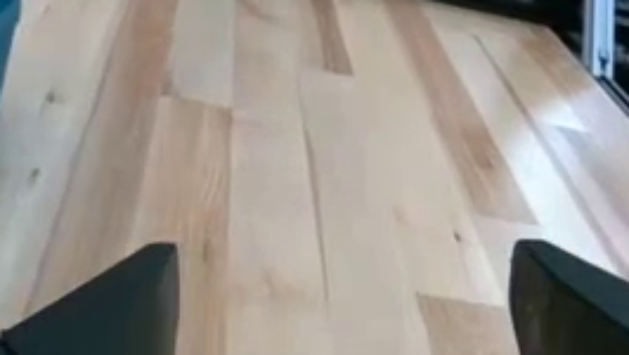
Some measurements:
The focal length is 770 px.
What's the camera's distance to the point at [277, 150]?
43.4 cm
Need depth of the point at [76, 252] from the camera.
32.1 cm
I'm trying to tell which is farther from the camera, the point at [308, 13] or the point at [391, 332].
the point at [308, 13]
